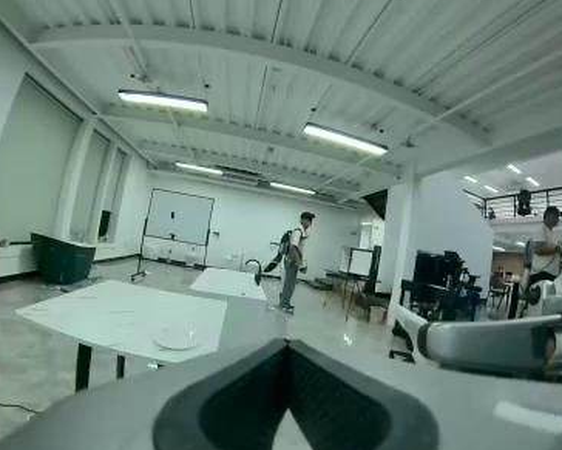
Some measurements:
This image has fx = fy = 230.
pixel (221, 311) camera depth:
1.097 m
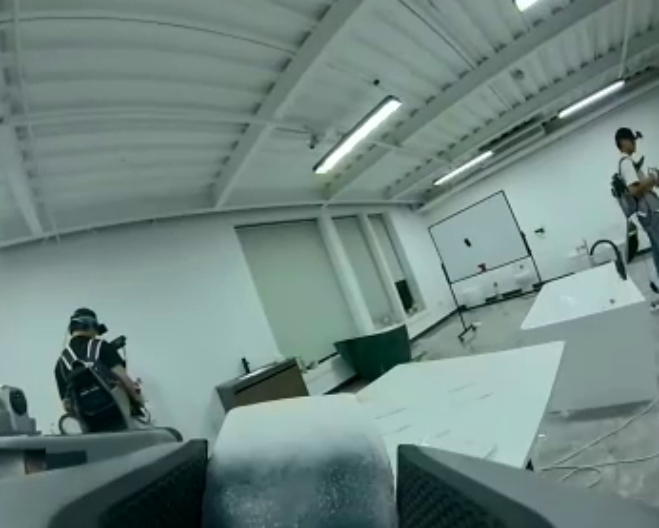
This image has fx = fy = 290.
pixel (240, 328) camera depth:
3.153 m
